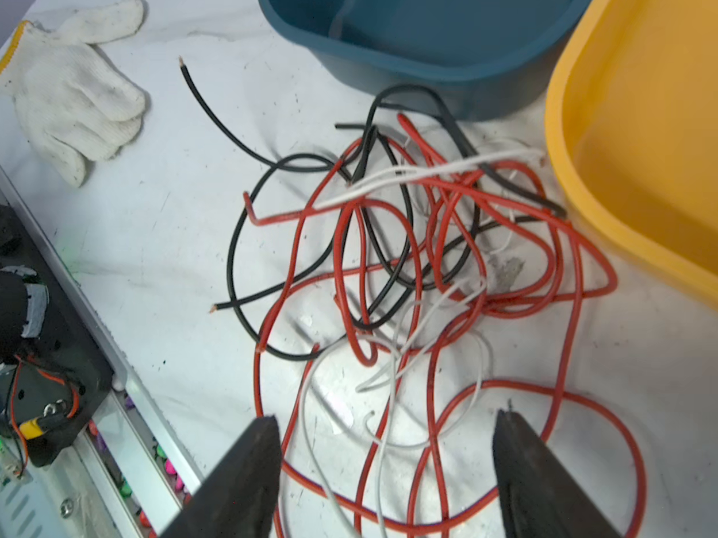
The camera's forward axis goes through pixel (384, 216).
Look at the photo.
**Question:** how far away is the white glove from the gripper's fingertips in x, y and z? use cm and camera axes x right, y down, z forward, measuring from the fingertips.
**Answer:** (-23.9, -13.1, 21.0)

